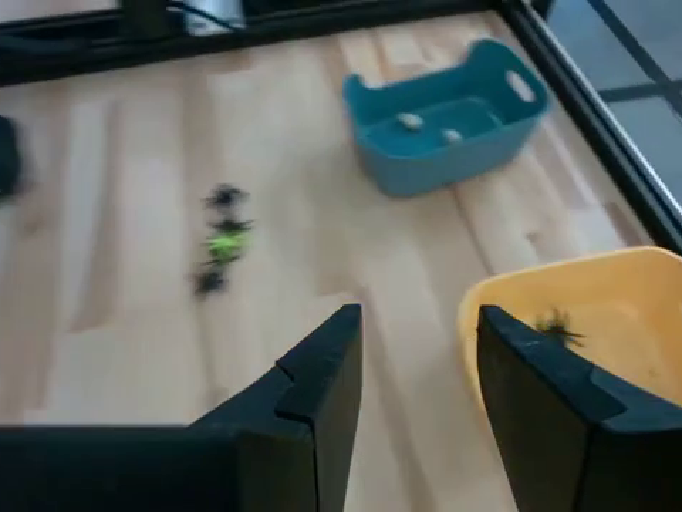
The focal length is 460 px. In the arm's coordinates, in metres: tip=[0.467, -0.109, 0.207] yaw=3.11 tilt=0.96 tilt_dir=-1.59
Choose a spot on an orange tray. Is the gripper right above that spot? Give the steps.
Orange tray: pixel (615, 334)
Where the gripper would land: (404, 474)
Offset right in the picture ≈ 0.147 m
Offset up in the picture ≈ 0.087 m
Picture right, in the arm's axes = (cos(yaw), sin(yaw)) = (cos(3.11), sin(3.11)) = (-1.000, 0.032)
Picture up, in the arm's axes = (-sin(yaw), cos(yaw)) = (-0.032, -1.000)
Move = offset right * picture right + offset up * picture up = 0.147 * (-1.000, 0.032) + 0.087 * (-0.032, -1.000) = (-0.150, -0.082) m
New position = tip + move = (0.467, -0.109) + (-0.150, -0.082) = (0.317, -0.191) m
Length of the move = sqrt((-0.150)^2 + (-0.082)^2) = 0.171 m
Lined up (within 0.02 m)? 0.171 >= 0.02, so no
